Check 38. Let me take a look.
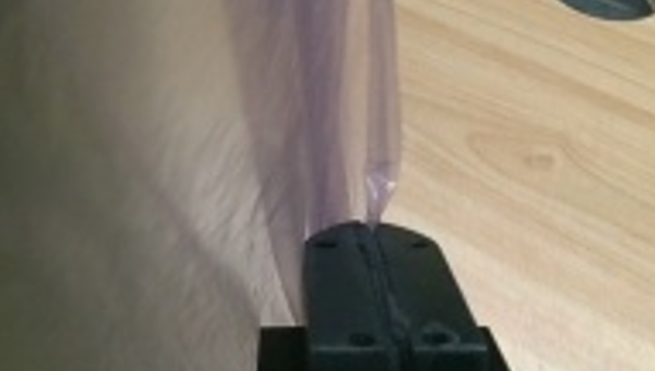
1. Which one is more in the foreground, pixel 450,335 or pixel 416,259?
pixel 450,335
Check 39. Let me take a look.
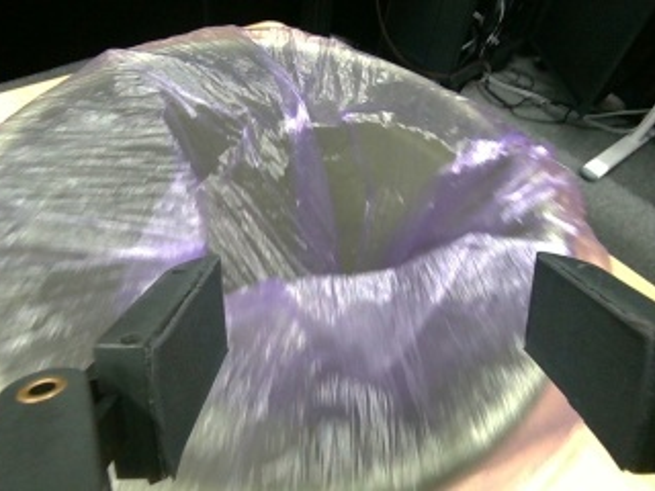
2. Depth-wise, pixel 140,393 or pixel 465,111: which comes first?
pixel 140,393
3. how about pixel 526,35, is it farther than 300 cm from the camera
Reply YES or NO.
NO
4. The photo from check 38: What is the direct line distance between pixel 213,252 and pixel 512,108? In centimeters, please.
11.3
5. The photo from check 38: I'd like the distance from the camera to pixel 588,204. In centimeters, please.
22.9
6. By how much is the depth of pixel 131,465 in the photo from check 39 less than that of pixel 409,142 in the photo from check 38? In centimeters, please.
17.3
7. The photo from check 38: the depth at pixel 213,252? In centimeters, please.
20.4
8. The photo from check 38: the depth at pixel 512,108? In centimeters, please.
25.2
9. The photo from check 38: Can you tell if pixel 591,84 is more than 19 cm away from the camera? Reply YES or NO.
YES
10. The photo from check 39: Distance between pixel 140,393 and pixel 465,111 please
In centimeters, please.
19.4
